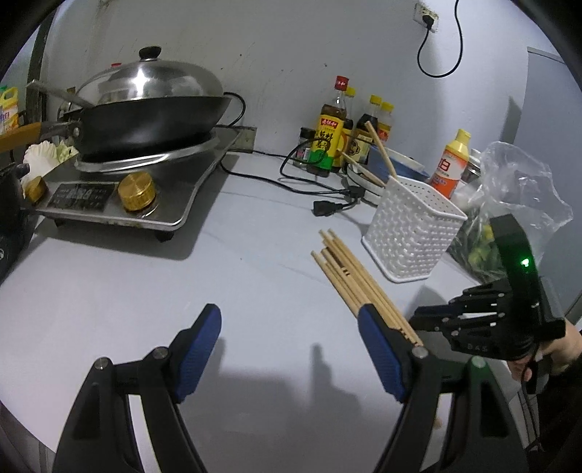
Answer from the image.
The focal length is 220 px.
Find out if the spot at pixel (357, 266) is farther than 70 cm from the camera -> no
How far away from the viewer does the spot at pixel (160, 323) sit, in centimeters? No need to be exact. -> 17 cm
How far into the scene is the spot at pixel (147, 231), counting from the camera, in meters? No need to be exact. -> 0.26 m
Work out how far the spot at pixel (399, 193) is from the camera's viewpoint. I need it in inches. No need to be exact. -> 10 in
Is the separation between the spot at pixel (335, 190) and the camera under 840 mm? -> yes
